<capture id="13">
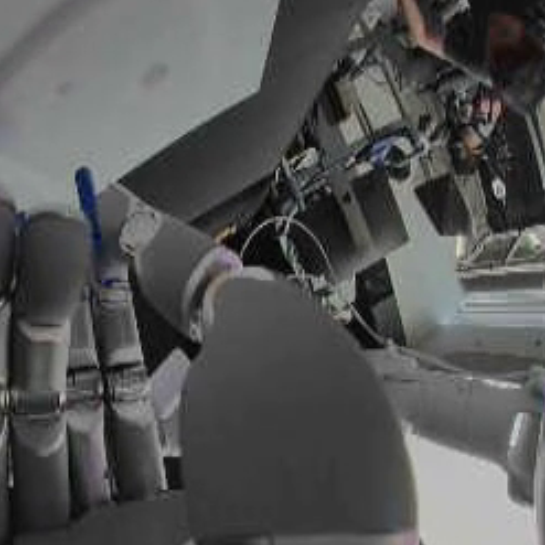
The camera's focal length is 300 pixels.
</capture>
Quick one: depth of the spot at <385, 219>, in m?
1.39 metres.

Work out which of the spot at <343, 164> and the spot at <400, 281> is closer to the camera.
The spot at <343, 164>.

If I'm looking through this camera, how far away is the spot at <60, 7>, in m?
0.07 metres.

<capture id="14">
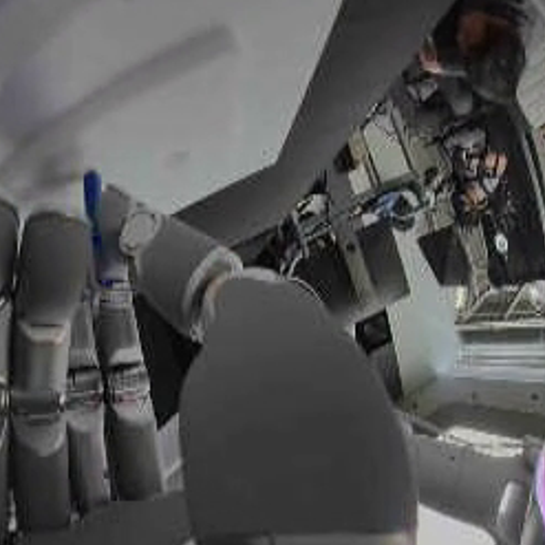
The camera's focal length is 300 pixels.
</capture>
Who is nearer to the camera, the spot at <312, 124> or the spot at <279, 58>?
The spot at <279, 58>.

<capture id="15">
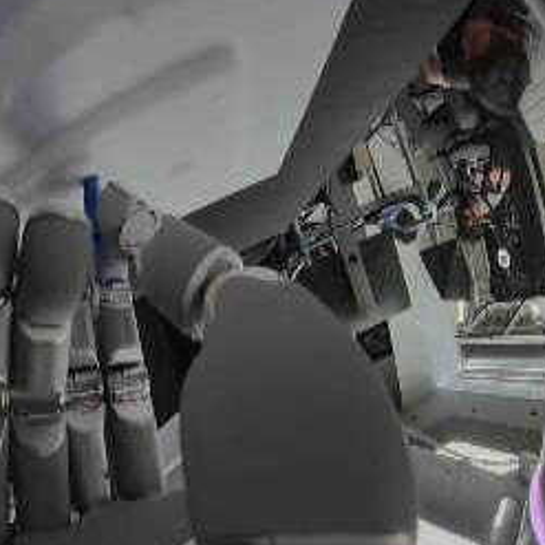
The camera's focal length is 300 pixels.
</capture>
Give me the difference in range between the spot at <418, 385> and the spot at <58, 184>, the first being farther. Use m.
3.52 metres.

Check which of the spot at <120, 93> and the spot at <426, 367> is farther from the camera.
The spot at <426, 367>.

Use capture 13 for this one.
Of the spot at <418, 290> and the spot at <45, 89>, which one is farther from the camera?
The spot at <418, 290>.

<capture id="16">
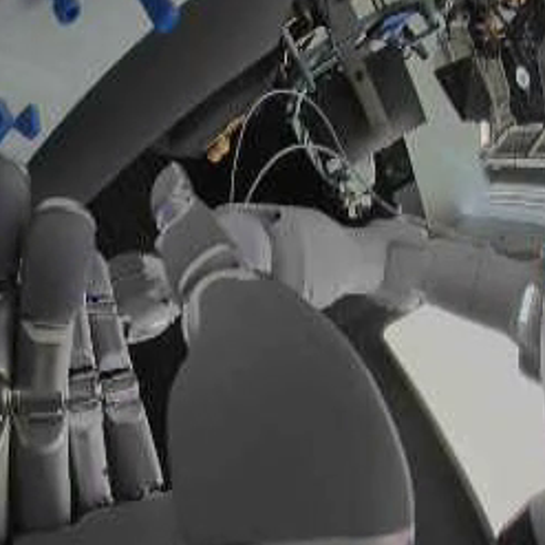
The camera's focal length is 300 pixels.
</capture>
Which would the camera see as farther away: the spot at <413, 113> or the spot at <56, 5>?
The spot at <413, 113>.

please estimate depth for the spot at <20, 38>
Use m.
0.11 metres.

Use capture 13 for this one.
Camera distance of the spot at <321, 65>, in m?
0.28 metres.

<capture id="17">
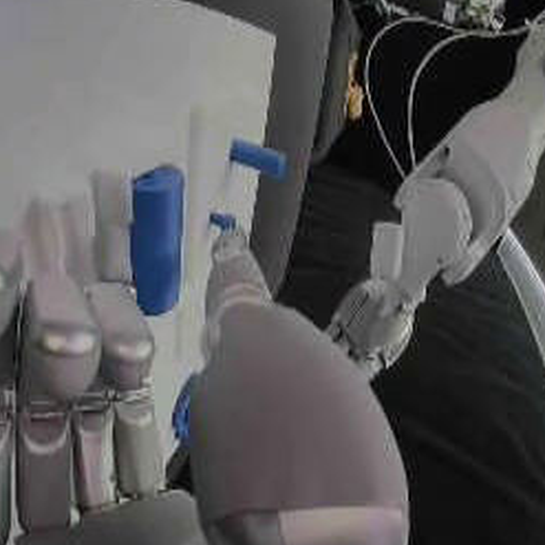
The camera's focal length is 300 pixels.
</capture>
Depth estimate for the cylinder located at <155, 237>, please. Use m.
0.13 metres.

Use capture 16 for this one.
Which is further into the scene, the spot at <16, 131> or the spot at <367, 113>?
The spot at <367, 113>.

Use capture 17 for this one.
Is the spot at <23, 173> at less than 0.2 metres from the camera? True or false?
True.

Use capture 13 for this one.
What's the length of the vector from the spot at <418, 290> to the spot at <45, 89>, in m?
4.04 metres.

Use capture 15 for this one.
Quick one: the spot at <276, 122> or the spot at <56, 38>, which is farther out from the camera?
The spot at <276, 122>.

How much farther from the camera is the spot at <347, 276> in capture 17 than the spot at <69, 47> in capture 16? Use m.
1.40 metres.

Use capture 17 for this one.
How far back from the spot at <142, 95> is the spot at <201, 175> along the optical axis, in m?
0.08 metres.

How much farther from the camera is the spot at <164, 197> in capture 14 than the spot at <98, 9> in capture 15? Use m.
0.14 metres.

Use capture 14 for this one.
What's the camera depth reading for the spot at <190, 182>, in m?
0.20 metres.

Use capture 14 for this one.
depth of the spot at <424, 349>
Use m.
3.58 metres.

